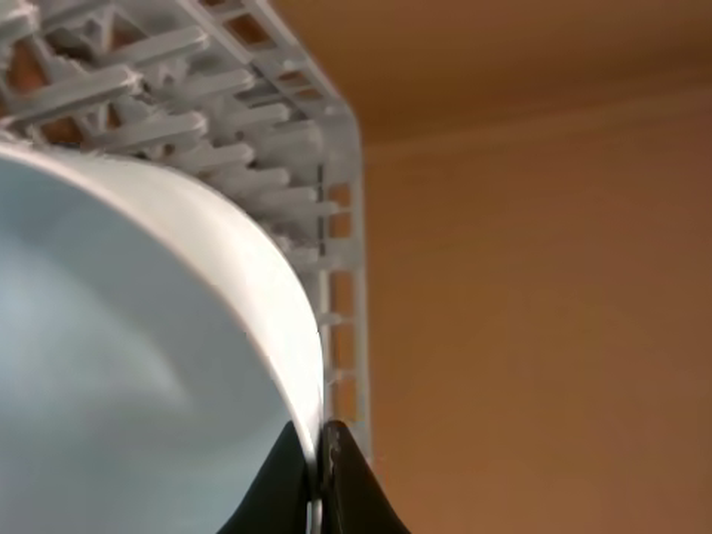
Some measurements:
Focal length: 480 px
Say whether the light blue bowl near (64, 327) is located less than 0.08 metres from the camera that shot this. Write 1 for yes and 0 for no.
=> 0
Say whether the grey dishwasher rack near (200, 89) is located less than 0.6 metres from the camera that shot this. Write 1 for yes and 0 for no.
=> 1
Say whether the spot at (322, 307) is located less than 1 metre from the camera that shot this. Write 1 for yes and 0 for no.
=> 1
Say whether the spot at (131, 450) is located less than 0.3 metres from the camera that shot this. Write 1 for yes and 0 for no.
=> 1
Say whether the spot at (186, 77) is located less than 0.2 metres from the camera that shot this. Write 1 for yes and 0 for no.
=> 0
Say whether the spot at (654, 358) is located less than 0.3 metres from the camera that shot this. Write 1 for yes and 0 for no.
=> 0
